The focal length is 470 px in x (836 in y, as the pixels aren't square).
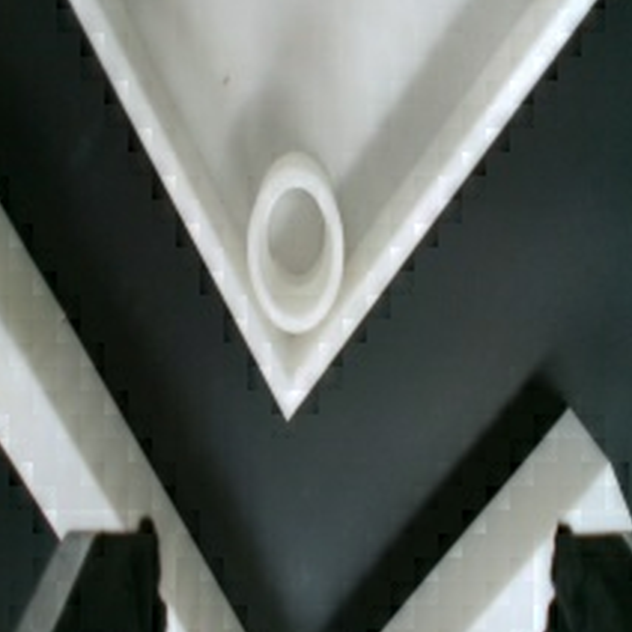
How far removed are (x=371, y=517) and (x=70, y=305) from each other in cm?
13.7

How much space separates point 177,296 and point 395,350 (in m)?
0.091

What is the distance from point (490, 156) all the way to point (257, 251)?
9.5 cm

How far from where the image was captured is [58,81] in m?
0.177

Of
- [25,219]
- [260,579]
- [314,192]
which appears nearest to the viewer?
[314,192]

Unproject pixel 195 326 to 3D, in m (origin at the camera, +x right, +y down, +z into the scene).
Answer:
(-0.050, 0.002, 0.195)

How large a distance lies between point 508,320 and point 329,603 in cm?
10.8

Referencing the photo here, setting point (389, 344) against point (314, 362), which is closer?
point (314, 362)

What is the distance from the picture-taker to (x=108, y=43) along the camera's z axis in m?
0.147

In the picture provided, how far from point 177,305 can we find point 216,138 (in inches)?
1.65

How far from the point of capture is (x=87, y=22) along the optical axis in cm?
14.5

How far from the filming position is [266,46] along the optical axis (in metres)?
0.177

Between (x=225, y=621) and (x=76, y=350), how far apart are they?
8.8 centimetres

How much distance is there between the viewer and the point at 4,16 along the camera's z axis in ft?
0.567

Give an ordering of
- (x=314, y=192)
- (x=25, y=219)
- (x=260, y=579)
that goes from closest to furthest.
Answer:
(x=314, y=192), (x=25, y=219), (x=260, y=579)

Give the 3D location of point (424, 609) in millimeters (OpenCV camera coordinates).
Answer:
(46, 71, 201)

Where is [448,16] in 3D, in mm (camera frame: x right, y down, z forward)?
(50, -64, 177)

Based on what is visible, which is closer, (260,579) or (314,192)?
(314,192)

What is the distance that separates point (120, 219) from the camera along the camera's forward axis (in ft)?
0.613

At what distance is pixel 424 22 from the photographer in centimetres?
17.8

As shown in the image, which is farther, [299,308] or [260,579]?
[260,579]

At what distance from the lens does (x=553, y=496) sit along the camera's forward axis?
0.188m

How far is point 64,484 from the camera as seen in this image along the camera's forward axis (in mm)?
174
